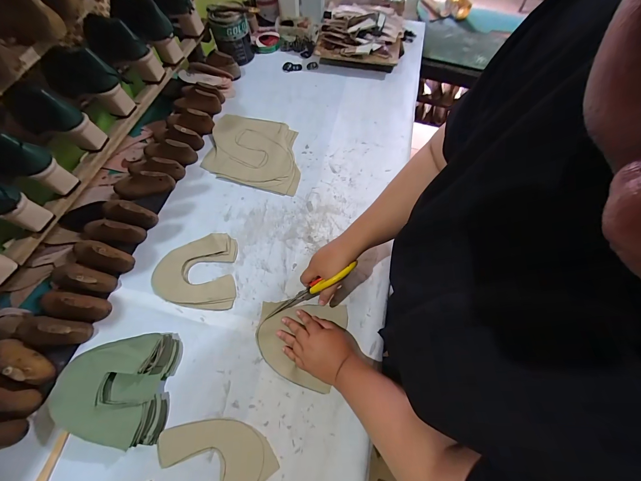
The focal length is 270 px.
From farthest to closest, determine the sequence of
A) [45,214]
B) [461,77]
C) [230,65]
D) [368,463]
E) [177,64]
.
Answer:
1. [461,77]
2. [230,65]
3. [177,64]
4. [45,214]
5. [368,463]

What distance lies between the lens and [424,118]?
1521 millimetres

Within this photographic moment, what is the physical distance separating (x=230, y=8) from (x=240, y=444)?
3.472ft

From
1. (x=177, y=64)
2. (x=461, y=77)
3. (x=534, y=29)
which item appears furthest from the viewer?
(x=461, y=77)

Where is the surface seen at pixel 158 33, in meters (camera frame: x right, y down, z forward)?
(-0.419, -0.536, 0.710)

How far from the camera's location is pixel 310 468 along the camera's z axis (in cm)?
45.3

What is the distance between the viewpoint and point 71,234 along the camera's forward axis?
77.5 centimetres

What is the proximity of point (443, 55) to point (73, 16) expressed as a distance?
1204mm

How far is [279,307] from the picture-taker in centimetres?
54.5

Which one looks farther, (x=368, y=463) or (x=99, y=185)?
(x=99, y=185)

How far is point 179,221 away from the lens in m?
0.647

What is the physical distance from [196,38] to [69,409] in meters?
0.919

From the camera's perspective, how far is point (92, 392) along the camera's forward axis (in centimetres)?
46.3

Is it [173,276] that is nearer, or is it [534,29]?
[534,29]

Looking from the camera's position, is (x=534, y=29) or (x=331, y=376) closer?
(x=534, y=29)

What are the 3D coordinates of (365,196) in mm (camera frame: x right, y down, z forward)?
(110, -108, 678)

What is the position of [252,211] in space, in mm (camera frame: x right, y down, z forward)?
(-164, -70, 658)

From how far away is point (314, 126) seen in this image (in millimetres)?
774

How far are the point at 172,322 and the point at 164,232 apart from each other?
0.699ft

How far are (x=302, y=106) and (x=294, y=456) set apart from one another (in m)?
0.834

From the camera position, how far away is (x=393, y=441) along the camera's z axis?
33.4cm

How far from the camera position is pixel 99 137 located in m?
0.591

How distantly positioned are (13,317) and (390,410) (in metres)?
0.830
